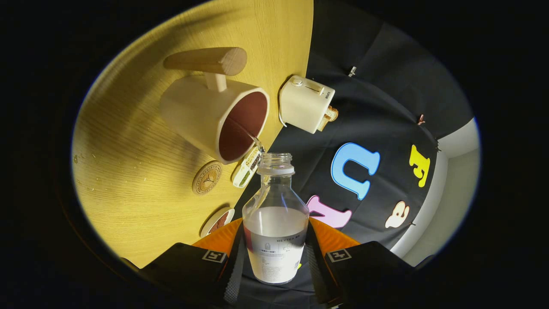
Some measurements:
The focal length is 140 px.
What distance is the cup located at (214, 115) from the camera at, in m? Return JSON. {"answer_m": 0.078}
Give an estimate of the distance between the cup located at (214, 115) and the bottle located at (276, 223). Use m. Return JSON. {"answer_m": 0.097}
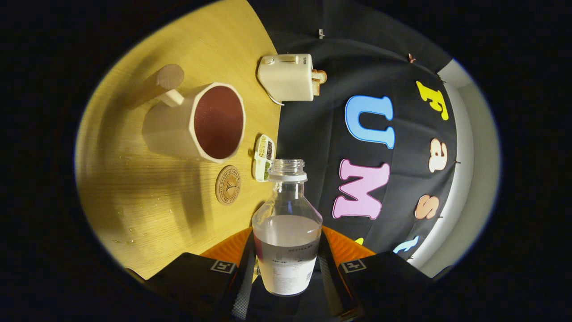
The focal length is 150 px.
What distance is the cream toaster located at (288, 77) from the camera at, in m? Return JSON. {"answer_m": 0.335}
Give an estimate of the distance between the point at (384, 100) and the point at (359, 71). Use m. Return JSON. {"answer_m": 0.257}
